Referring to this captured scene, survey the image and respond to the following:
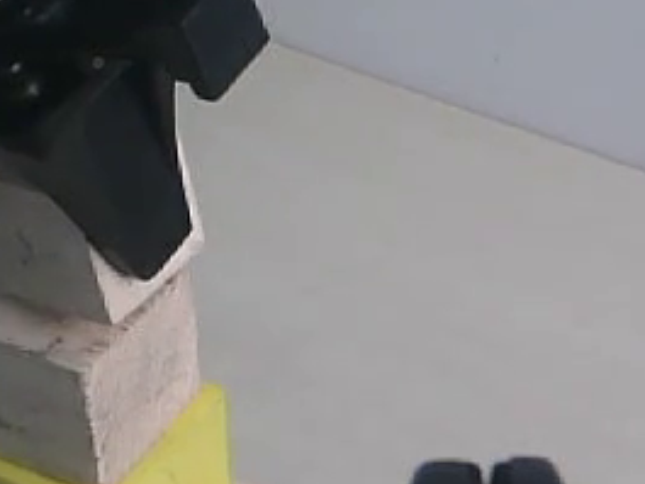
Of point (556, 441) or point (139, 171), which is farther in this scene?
point (556, 441)

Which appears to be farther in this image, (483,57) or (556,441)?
(483,57)

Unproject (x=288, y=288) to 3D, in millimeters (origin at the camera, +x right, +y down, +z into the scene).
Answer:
(-18, 25, 646)

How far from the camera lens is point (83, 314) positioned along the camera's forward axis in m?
0.329

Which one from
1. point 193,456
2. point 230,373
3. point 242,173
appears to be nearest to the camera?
point 193,456

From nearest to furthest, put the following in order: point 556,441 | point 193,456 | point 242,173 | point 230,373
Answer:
point 193,456 → point 556,441 → point 230,373 → point 242,173

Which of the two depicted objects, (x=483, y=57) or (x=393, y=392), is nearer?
(x=393, y=392)

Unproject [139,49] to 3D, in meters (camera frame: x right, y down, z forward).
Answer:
(-0.039, -0.042, 0.266)

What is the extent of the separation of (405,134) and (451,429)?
0.267 meters

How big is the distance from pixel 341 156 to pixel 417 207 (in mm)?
70

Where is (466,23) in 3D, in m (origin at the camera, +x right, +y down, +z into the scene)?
(0.093, -0.143, 0.775)

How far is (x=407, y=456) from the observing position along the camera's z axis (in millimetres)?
547

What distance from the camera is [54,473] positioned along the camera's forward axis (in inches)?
13.77

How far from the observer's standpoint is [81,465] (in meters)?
0.342

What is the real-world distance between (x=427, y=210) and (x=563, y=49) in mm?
140

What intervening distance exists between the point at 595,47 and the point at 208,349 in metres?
0.307

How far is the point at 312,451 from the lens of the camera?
551 mm

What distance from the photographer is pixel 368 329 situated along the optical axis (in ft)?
2.027

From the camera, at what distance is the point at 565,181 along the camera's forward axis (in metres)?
0.732

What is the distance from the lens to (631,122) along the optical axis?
2.417ft

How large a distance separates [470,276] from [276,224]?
117 mm

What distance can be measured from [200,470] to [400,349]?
0.234 m

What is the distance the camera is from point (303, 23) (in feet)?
2.823
